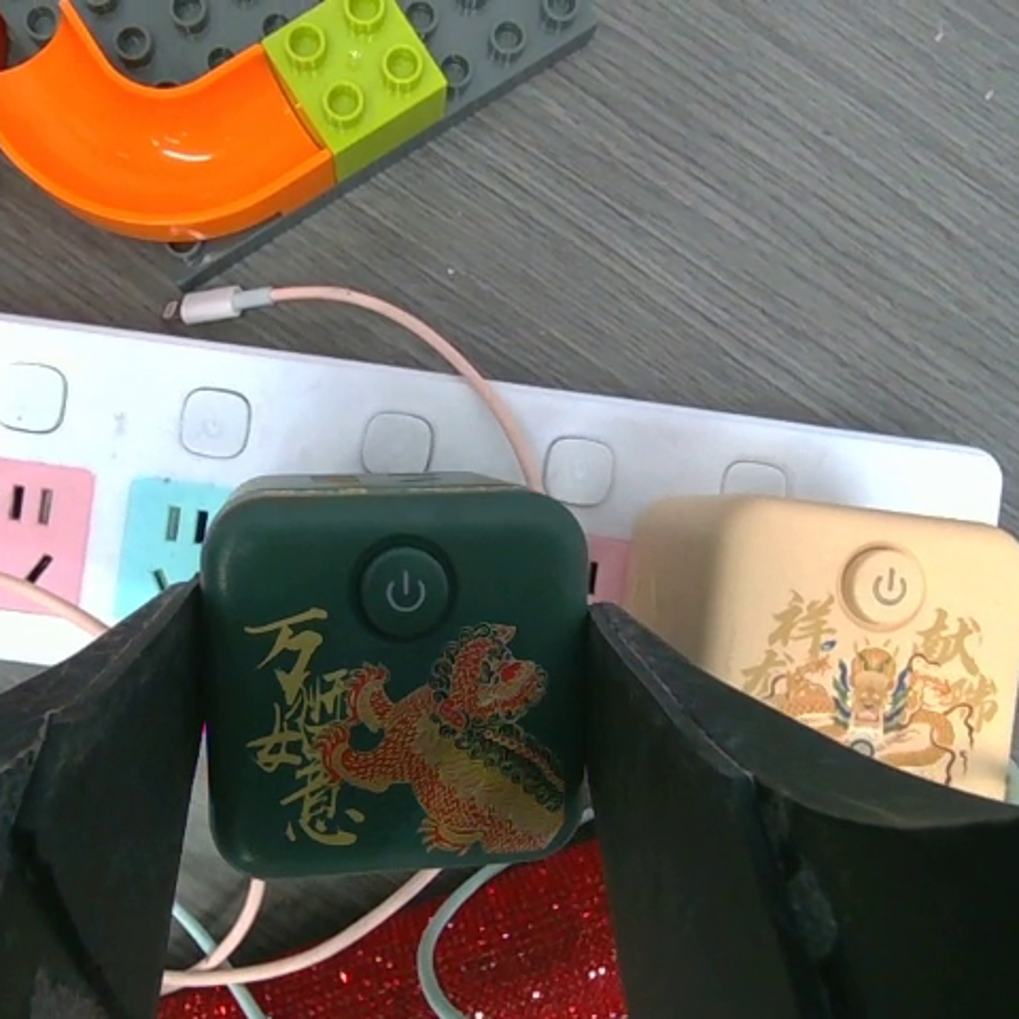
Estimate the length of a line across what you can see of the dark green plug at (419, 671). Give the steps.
Physical span ≈ 5.4 cm
Opposite edges: (208, 679), (581, 666)
Apparent span = √((581 - 208)² + (679 - 666)²) = 373 px
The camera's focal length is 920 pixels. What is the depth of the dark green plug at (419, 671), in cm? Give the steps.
Distance = focal length × physical span / apparent span = 920 × 5.4 / 373 = 13.3 cm
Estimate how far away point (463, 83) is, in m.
0.229
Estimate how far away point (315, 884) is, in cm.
23.9
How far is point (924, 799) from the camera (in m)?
0.070
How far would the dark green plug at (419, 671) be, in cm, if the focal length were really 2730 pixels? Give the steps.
Distance = focal length × physical span / apparent span = 2730 × 5.4 / 373 = 39.5 cm
